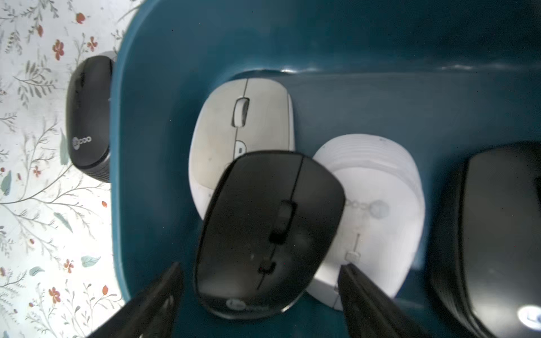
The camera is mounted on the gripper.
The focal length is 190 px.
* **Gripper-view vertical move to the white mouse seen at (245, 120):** up
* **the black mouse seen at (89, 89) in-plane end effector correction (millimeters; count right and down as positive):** (-137, -72)
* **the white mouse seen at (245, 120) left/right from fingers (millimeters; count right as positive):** -11
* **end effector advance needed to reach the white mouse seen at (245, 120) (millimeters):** 43
